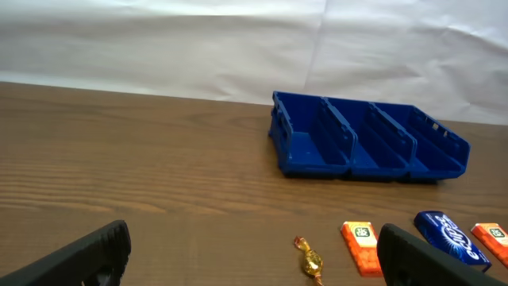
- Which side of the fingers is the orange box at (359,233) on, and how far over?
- Compared with the fingertips, the orange box at (359,233) sits off to the side by 122 mm right.
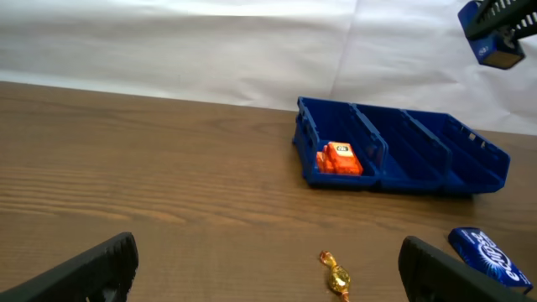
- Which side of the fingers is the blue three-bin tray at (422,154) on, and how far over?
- Compared with the fingertips, the blue three-bin tray at (422,154) sits off to the side by 231 mm right.
